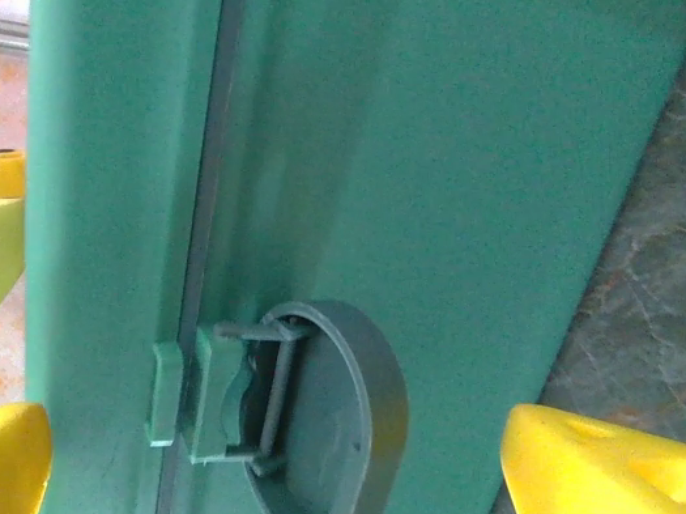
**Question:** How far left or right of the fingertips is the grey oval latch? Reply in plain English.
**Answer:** Something like 0.4 cm right.

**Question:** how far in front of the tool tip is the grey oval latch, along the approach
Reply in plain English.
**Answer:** Something like 1.1 cm.

